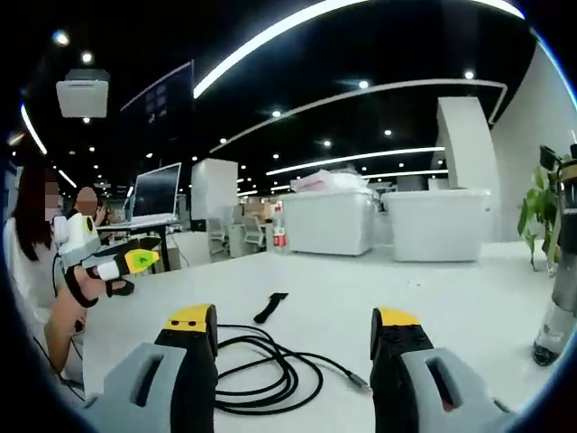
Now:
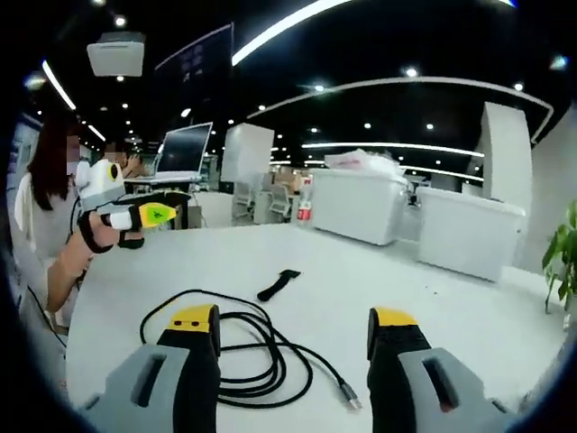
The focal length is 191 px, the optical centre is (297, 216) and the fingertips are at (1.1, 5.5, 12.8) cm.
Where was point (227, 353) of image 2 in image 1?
[240, 372]
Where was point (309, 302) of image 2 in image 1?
[304, 318]
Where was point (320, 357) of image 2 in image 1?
[325, 358]
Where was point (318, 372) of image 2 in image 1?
[327, 371]
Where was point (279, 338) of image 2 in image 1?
[284, 351]
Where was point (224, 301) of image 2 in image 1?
[224, 330]
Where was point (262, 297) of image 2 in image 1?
[259, 320]
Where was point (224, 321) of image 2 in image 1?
[231, 345]
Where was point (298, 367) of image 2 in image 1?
[308, 371]
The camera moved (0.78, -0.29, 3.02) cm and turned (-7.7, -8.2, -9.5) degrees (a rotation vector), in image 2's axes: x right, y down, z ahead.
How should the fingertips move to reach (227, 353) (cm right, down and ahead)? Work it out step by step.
Match in image 1: (240, 372)
Lens distortion: too large to triangulate
Depth by eye ≈ 15.2 cm
Right of the camera ≈ -7.3 cm
Down from the camera ≈ 14.2 cm
Offset = (right, down, depth) − fingertips = (-7.3, 14.2, 15.2) − (1.1, 5.5, 12.8) = (-8.4, 8.7, 2.4) cm
Between the fingers? no
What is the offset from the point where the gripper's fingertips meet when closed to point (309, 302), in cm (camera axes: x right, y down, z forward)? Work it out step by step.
Match in image 1: (304, 318)
Lens distortion: too large to triangulate
Depth by eye ≈ 27.9 cm
Right of the camera ≈ 1.9 cm
Down from the camera ≈ 13.5 cm
Offset = (right, down, depth) − fingertips = (1.9, 13.5, 27.9) − (1.1, 5.5, 12.8) = (0.8, 8.0, 15.1) cm
Between the fingers? no
